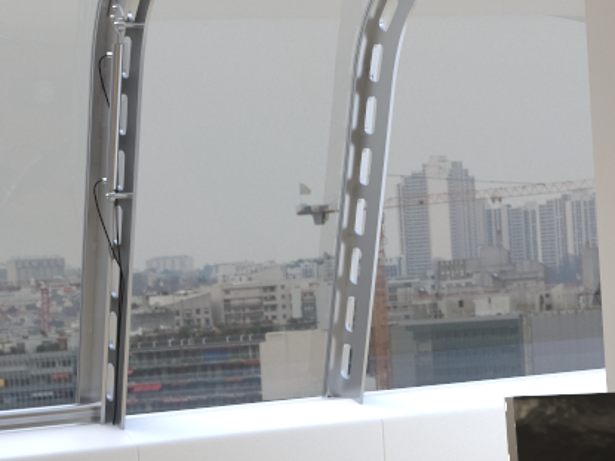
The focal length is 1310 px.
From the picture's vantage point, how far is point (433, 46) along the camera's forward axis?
789 centimetres

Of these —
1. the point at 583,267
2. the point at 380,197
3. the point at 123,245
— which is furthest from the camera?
the point at 583,267

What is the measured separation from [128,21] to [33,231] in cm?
121

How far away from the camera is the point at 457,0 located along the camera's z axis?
7785 mm

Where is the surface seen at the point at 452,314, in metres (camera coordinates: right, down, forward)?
(0.91, 0.54, 8.43)

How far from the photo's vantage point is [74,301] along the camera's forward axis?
23.3ft

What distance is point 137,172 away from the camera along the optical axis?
6.78 metres

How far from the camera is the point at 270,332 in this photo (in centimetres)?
779

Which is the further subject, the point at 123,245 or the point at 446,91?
the point at 446,91

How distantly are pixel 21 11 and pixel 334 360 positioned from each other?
9.44 feet

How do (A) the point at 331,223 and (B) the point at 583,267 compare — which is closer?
(A) the point at 331,223

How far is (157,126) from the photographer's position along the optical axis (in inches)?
281

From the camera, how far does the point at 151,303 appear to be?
24.1ft

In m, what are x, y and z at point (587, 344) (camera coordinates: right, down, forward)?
(1.87, 0.78, 9.07)

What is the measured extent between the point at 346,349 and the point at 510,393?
111cm

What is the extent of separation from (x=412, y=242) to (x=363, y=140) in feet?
2.63

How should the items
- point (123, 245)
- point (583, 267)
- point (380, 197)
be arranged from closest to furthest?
1. point (123, 245)
2. point (380, 197)
3. point (583, 267)

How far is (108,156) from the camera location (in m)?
6.72

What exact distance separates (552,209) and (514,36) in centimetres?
119

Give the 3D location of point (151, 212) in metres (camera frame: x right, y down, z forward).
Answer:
(-0.86, -0.10, 7.23)

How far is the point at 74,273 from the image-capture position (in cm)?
707

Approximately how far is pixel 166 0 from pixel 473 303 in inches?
114

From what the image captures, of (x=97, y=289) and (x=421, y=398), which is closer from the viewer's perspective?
(x=97, y=289)
